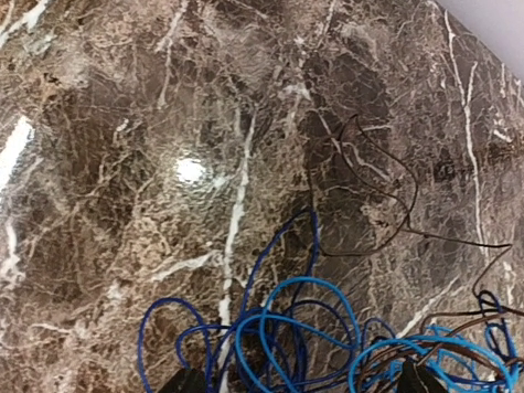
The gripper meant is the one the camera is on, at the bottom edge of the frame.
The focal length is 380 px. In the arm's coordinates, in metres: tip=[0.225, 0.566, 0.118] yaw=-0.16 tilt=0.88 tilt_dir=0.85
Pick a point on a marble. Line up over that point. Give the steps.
Marble: at (160, 84)
Where the gripper would land: (195, 342)
Offset right in the picture ≈ -0.029 m
Offset up in the picture ≈ 0.137 m
Picture right, in the arm's axes = (cos(yaw), sin(yaw)) = (cos(-0.16), sin(-0.16)) = (0.987, -0.159)
Picture up, in the arm's axes = (-sin(yaw), cos(yaw)) = (0.159, 0.987)
Move = offset right × picture right + offset up × picture up = -0.029 × (0.987, -0.159) + 0.137 × (0.159, 0.987) = (-0.007, 0.140) m
Goal = tip + move = (0.225, 0.566) + (-0.007, 0.140) = (0.218, 0.706) m
Length of the move = √((-0.007)² + 0.140²) = 0.140 m
Lined up already (within 0.02 m)? 0.140 ≥ 0.02, so no
